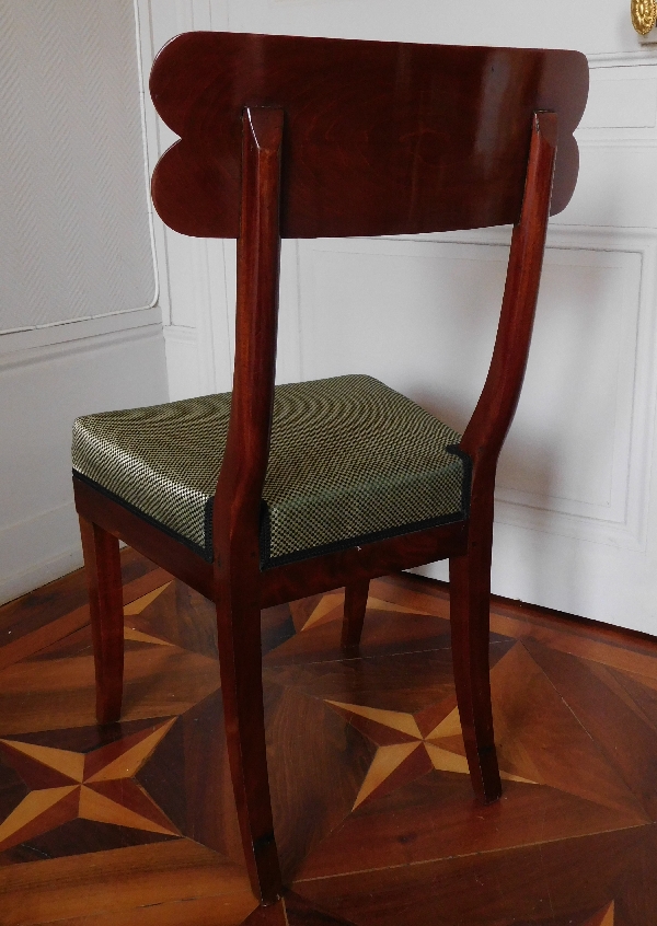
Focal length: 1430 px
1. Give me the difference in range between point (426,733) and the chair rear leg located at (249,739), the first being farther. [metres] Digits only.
0.38
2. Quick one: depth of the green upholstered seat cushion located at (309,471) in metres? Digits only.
1.73
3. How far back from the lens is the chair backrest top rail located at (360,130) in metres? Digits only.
1.51
